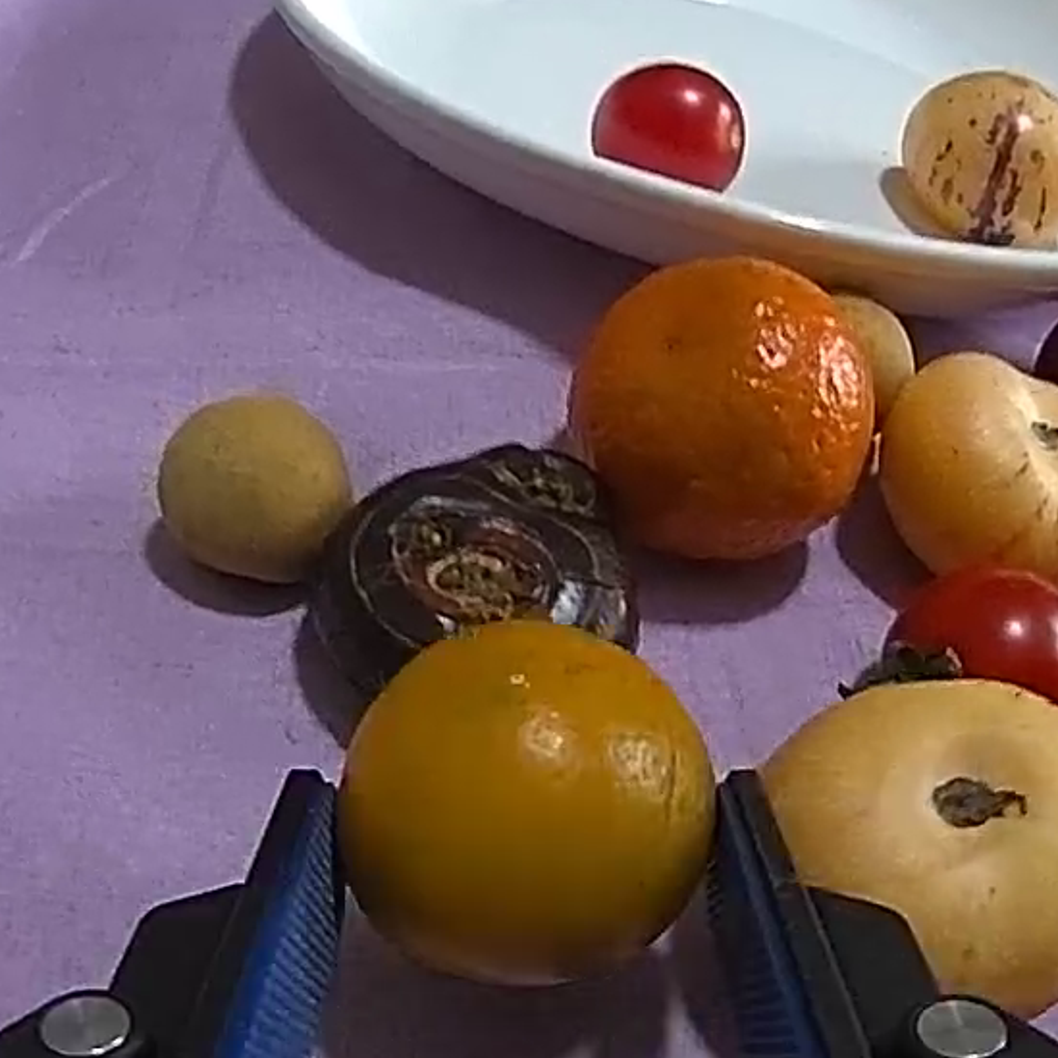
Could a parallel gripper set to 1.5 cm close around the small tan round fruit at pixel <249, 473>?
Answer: Nope
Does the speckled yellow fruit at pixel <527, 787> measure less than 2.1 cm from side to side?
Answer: Nope
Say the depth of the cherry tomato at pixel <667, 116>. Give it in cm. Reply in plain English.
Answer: From the viewpoint of this photo, the cherry tomato at pixel <667, 116> is 22.6 cm away.
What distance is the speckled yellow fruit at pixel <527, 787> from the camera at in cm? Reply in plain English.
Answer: From the lens, the speckled yellow fruit at pixel <527, 787> is about 10.1 cm away.
